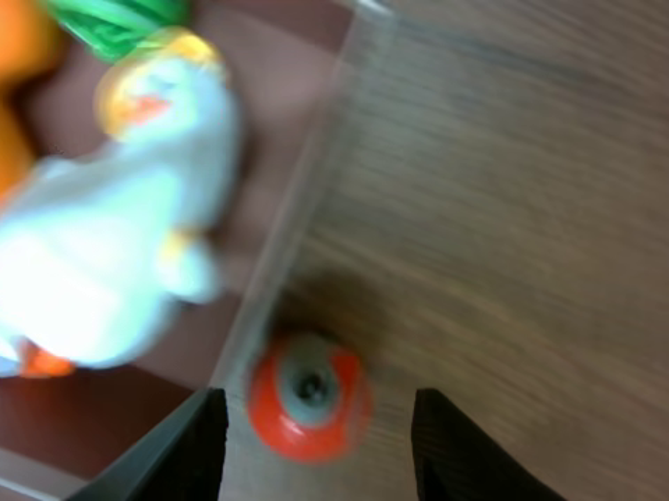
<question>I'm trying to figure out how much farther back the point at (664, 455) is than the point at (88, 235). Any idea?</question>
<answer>It's 108 mm deeper.</answer>
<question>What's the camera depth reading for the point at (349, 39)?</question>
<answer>Depth: 206 mm.</answer>
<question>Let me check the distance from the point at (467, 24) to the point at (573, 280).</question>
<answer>Close to 136 mm.</answer>
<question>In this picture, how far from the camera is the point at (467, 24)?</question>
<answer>Its depth is about 206 mm.</answer>
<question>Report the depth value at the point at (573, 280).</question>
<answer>235 mm from the camera.</answer>
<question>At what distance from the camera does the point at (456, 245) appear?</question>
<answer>I'd say 230 mm.</answer>
